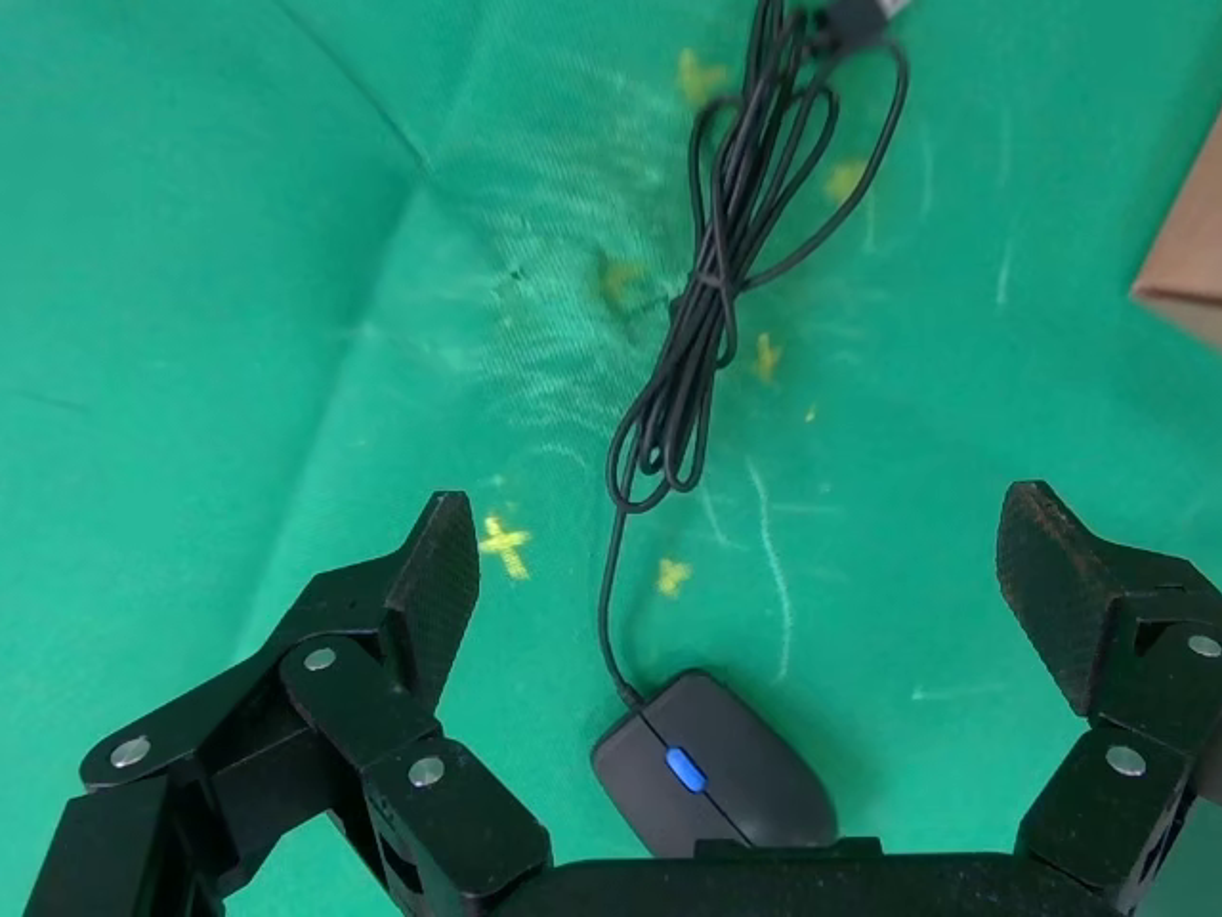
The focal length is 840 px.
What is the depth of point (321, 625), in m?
0.108
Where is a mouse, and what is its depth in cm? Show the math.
Position in the image: (703, 774)
Edge pixels: (645, 845), (780, 738)
Span in pixels = √((780 - 645)² + (845 - 738)²) = 172 px
Real span ≈ 6.1 cm
Depth = focal length × real span / span in pixels = 840 × 6.1 / 172 = 29.8 cm
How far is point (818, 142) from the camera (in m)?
0.227
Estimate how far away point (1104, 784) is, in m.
0.078
